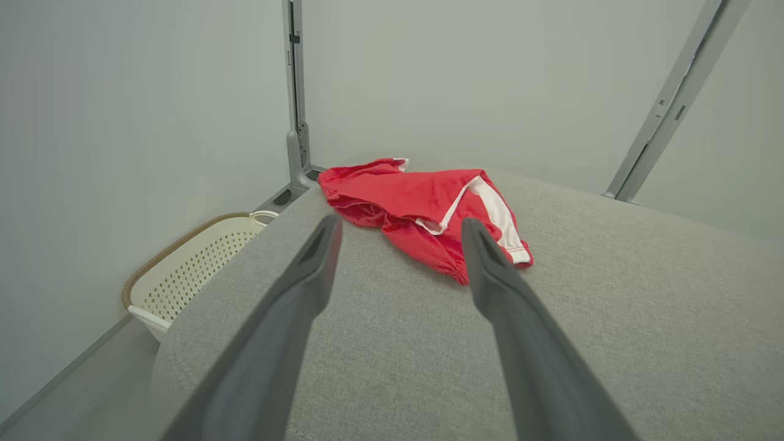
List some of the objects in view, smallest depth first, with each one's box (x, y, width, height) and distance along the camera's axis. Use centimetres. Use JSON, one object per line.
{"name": "red jacket", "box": [318, 159, 215, 126], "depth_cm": 33.5}
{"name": "white plastic laundry basket", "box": [122, 210, 156, 131], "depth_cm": 56.5}

